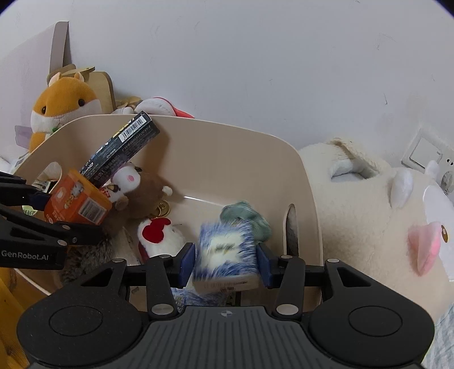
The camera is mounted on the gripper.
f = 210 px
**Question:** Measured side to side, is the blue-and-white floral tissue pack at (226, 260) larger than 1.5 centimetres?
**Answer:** yes

